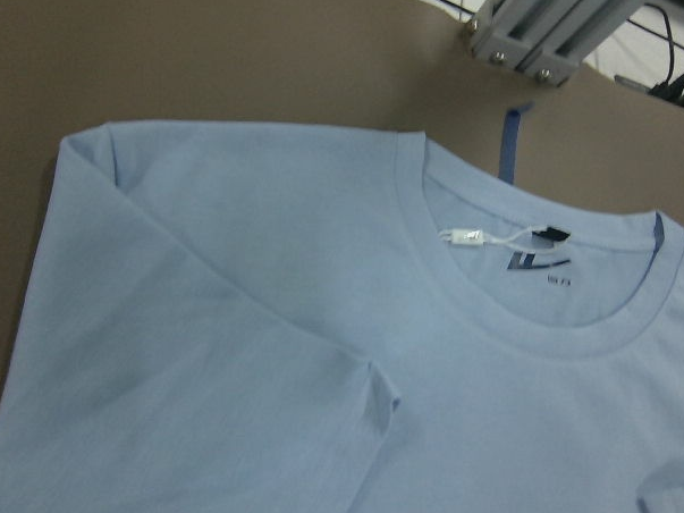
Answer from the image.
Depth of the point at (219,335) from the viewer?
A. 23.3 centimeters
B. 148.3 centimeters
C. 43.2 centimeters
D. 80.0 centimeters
A.

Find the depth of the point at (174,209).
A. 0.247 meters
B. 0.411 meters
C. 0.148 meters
A.

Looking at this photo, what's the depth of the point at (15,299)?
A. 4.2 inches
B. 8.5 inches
B.

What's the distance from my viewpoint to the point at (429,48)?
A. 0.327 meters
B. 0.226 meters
A.

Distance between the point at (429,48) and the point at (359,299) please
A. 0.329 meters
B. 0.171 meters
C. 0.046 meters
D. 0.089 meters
B.

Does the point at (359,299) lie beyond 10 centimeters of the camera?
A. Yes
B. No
A.

